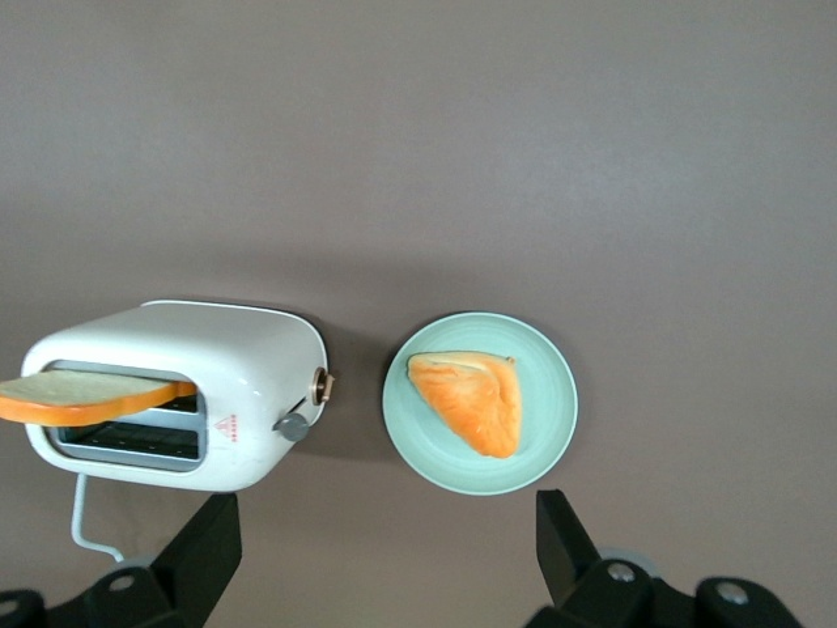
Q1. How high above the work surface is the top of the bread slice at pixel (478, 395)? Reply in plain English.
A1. Measured up from the work surface, the highest point of the bread slice at pixel (478, 395) is at 0.048m.

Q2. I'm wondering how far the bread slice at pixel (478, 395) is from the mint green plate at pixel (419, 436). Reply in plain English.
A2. The segment joining the mint green plate at pixel (419, 436) and the bread slice at pixel (478, 395) has a length of 0.096m.

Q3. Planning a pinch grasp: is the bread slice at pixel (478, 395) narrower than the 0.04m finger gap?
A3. no

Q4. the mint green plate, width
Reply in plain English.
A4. The estimated width of the mint green plate is 0.201m.

